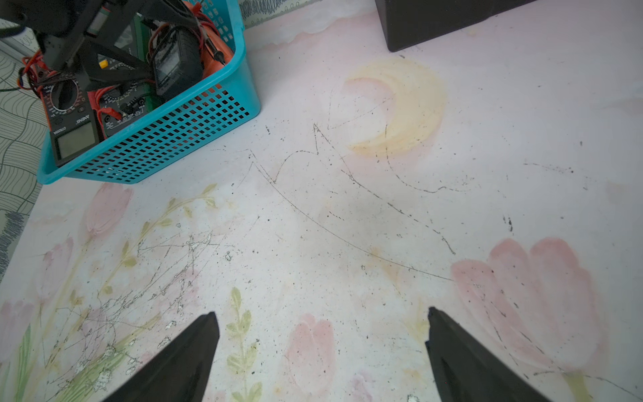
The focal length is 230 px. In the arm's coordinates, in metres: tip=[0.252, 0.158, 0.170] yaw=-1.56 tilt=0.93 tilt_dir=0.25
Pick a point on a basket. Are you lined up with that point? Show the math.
Basket: pixel (217, 105)
Spot straight below the gripper: (366, 315)
Offset right in the picture ≈ -0.177 m
Offset up in the picture ≈ 0.247 m
Picture right, in the arm's axes = (cos(yaw), sin(yaw)) = (cos(-1.56), sin(-1.56)) = (0.011, -1.000)
Picture up, in the arm's axes = (-sin(yaw), cos(yaw)) = (1.000, 0.011)
Move = offset right · picture right + offset up · picture up = -0.177 · (0.011, -1.000) + 0.247 · (1.000, 0.011) = (0.245, 0.180) m
New position = tip + move = (0.252, 0.158) + (0.245, 0.180) = (0.497, 0.338) m
Distance to move = √(0.245² + 0.180²) = 0.304 m
Lined up (within 0.02 m)? 0.304 ≥ 0.02, so no
